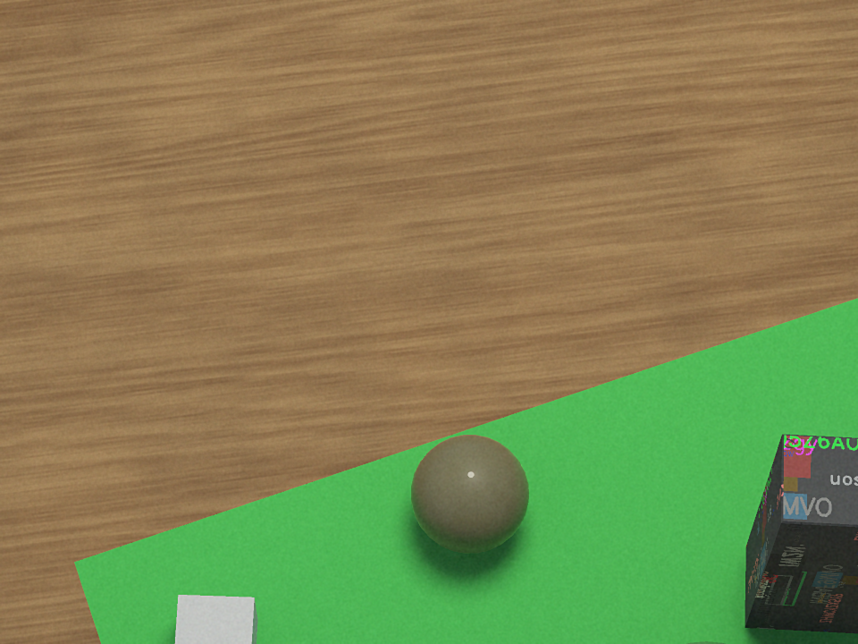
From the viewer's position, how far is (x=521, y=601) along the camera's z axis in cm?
151.2

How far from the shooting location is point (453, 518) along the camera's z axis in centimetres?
147.7

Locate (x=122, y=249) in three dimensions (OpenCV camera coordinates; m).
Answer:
(-0.154, -0.037, 1.580)

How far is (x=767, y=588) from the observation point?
1.447 metres

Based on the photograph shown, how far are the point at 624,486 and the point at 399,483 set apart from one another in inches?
4.34

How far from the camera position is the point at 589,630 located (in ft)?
4.944

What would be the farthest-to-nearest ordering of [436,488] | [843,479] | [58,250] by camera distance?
1. [58,250]
2. [436,488]
3. [843,479]

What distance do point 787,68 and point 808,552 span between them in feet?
1.067

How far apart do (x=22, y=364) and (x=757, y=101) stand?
39.8cm

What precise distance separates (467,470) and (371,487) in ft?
0.243

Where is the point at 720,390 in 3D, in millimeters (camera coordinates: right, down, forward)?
(144, 34, 1553)

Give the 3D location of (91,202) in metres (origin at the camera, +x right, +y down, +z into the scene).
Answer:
(-0.171, -0.060, 1.589)

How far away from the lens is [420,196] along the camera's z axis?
1.592m

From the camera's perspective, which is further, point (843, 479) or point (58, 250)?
point (58, 250)

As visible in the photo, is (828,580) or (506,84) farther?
(506,84)

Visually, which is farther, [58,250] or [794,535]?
[58,250]

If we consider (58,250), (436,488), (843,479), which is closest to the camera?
(843,479)

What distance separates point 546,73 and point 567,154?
0.153 ft

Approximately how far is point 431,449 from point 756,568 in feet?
0.543

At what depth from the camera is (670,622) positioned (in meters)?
1.509

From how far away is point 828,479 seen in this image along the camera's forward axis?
1.364 m

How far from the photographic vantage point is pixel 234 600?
1.474 meters

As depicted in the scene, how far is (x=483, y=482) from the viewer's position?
4.841 feet
